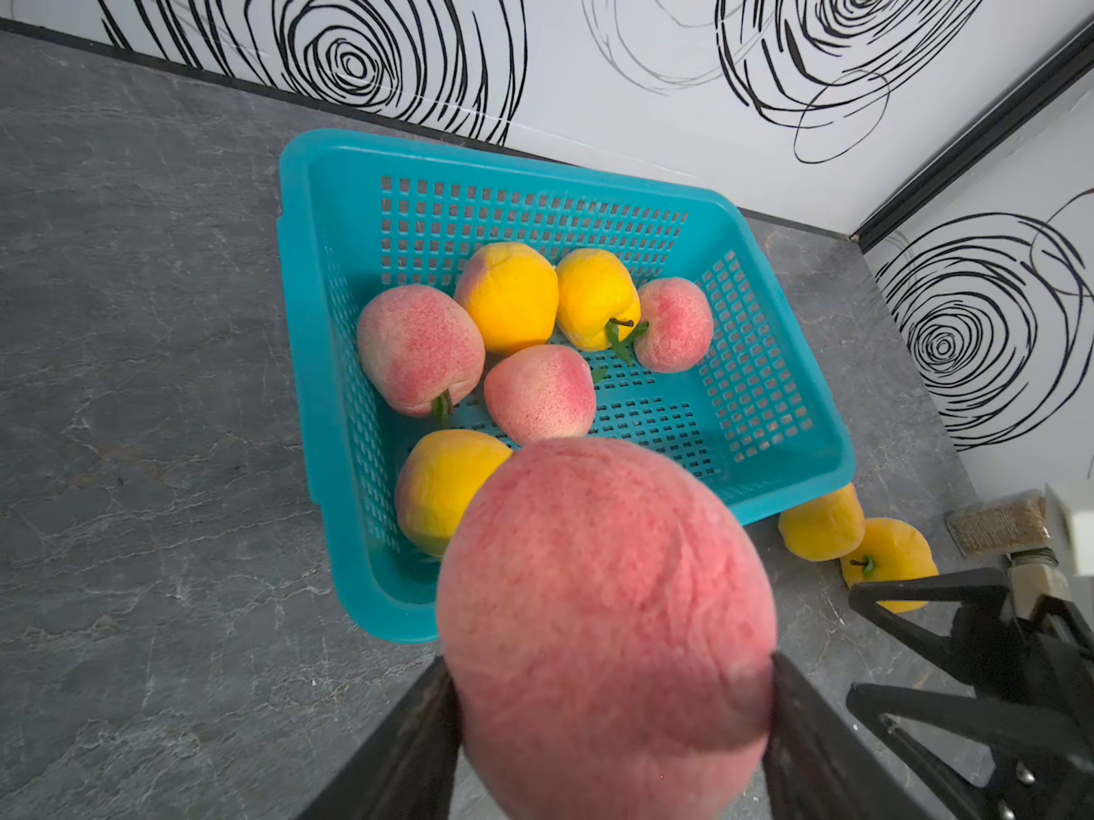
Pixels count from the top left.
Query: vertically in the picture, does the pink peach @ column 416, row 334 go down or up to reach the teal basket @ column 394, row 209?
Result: up
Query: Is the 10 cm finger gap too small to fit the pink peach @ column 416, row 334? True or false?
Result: False
